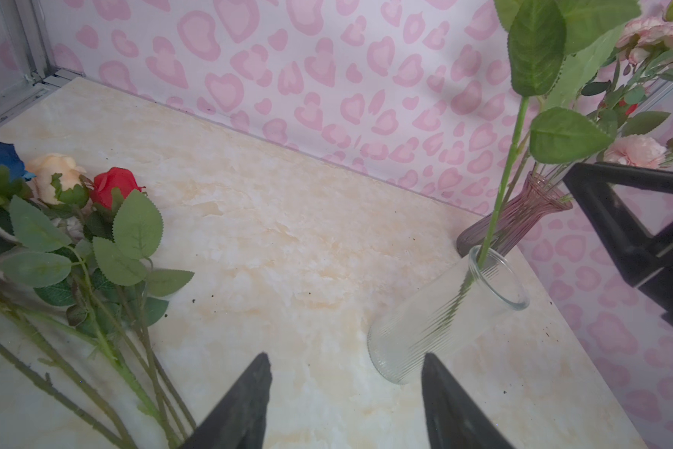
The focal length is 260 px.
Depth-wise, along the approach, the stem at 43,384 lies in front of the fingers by 6 centimeters.
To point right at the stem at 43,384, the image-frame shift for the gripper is down.
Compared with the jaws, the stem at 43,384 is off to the left.
